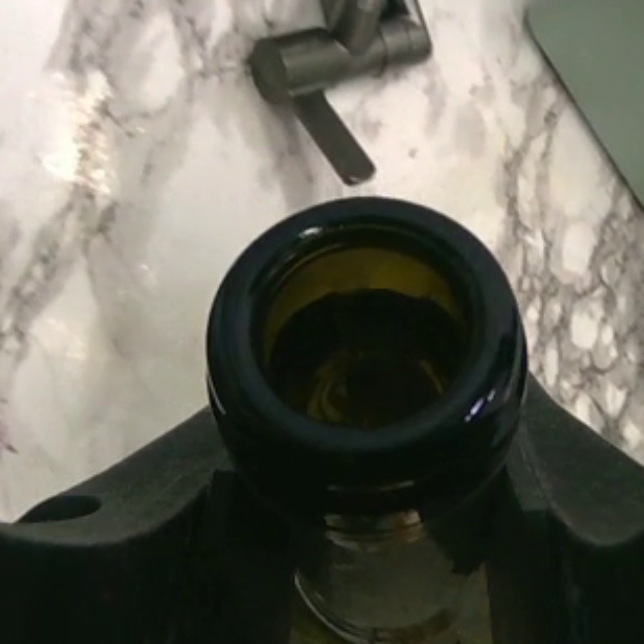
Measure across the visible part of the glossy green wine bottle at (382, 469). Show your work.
True size ≈ 2.8 cm
Edges: (237, 469), (500, 469)
Size in pixels = 500 − 237 = 263 px
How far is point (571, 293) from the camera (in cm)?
45.4
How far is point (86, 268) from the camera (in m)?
0.32
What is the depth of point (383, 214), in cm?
10.1
